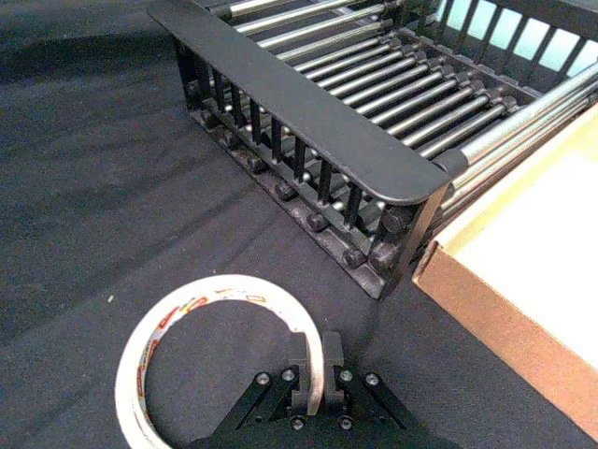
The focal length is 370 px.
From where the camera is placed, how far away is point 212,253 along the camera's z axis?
0.22 meters

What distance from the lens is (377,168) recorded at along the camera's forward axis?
138mm

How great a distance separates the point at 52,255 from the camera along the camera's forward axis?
0.21 metres

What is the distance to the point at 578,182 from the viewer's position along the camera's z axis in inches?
10.50

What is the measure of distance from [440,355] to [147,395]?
0.466 ft

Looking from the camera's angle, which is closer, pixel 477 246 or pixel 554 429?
pixel 554 429

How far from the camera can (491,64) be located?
0.33 metres

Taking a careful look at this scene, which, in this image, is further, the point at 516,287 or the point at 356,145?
the point at 516,287

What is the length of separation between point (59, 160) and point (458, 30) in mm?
435

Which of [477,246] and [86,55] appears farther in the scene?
[86,55]

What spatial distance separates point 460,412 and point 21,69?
1.453 ft

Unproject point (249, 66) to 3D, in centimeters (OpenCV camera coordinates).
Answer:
(-2.6, -8.2, 18.4)

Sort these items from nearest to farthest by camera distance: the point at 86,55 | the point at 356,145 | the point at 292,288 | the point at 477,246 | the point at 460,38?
the point at 356,145 < the point at 292,288 < the point at 477,246 < the point at 460,38 < the point at 86,55

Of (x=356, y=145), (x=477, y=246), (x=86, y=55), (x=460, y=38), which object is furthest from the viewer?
(x=86, y=55)

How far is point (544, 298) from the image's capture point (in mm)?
205

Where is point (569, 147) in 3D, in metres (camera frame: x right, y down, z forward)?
(0.197, -0.061, 0.268)

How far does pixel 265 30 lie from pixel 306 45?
3.7 centimetres

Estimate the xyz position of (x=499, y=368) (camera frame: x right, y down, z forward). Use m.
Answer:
(0.098, 0.068, 0.181)

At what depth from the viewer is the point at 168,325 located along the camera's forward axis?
187mm

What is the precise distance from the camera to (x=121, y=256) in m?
0.21

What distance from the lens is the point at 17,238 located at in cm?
21.8

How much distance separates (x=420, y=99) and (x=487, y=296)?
7.68 inches

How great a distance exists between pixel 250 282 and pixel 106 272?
0.274ft
